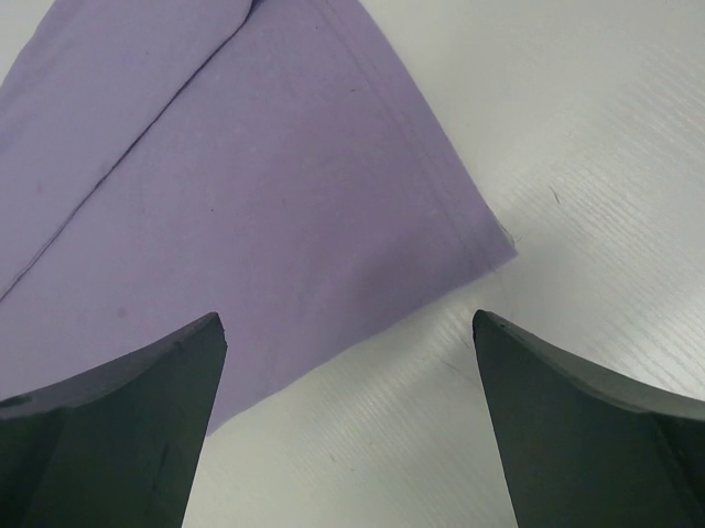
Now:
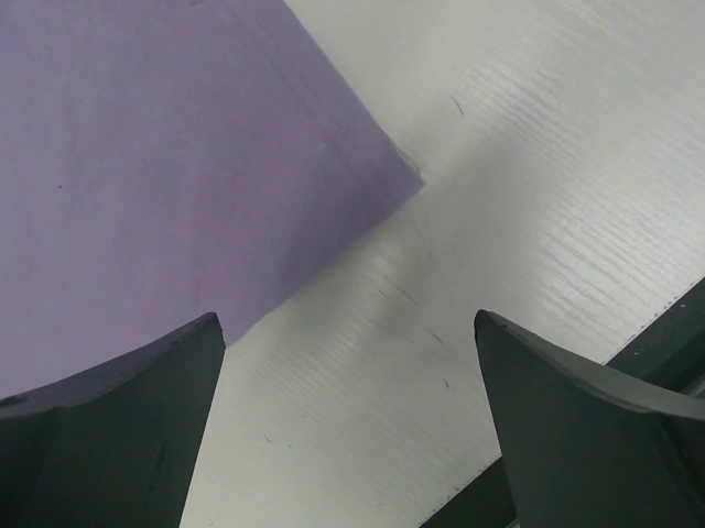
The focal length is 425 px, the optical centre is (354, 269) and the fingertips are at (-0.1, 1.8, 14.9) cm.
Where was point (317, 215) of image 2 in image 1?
[420, 265]
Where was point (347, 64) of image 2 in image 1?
[467, 150]
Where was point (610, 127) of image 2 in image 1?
[689, 230]
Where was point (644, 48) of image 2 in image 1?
out of view
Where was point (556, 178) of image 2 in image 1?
[635, 267]
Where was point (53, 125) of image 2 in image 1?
[220, 163]
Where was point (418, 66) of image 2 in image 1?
[525, 160]
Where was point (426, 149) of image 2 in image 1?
[523, 226]
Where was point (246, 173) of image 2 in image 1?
[367, 223]
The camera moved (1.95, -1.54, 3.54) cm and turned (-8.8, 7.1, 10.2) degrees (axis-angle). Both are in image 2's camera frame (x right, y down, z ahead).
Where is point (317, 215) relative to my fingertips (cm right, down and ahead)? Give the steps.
Match in image 1: (420, 265)
Lens distortion: small
With the camera's turn undone = (420, 265) rotated by (8.8, -7.1, -10.2) degrees = (360, 193)
Disparity in x = 360 - 317 = 43 px
Pixels from centre = 360 - 354 = 6 px
Depth = (focal length * move right - pixels from centre * move ahead) / disparity = (425 * 1.95 - 6 * 3.54) / 43 = (828.75 - 21.24) / 43 = 807.51 / 43 = 18.8 cm
Right of the camera = (x - centre x) * depth / focal length = (317 - 354) * 18.8 / 425 = -1.6 cm
Down from the camera = (y - centre y) * depth / focal length = (215 - 269) * 18.8 / 425 = -2.4 cm
Offset = (right, down, depth) - fingertips = (-1.6, -2.4, 18.8) - (-0.1, 1.8, 14.9) = (-1.5, -4.2, 3.9) cm
If I closed now, would that point be between the fingertips? no
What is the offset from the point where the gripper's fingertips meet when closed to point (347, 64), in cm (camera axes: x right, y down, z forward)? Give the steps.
Match in image 1: (467, 150)
Lens distortion: small
With the camera's turn undone = (467, 150) rotated by (8.8, -7.1, -10.2) degrees = (388, 65)
Disparity in x = 388 - 347 = 41 px
Pixels from centre = 388 - 354 = 34 px
Depth = (focal length * move right - pixels from centre * move ahead) / disparity = (425 * 1.95 - 34 * 3.54) / 41 = (828.75 - 120.36) / 41 = 708.39 / 41 = 17.3 cm
Right of the camera = (x - centre x) * depth / focal length = (347 - 354) * 17.3 / 425 = -0.3 cm
Down from the camera = (y - centre y) * depth / focal length = (64 - 269) * 17.3 / 425 = -8.3 cm
Offset = (right, down, depth) - fingertips = (-0.3, -8.3, 17.3) - (-0.1, 1.8, 14.9) = (-0.2, -10.1, 2.4) cm
If I closed now, would that point be between the fingertips? no
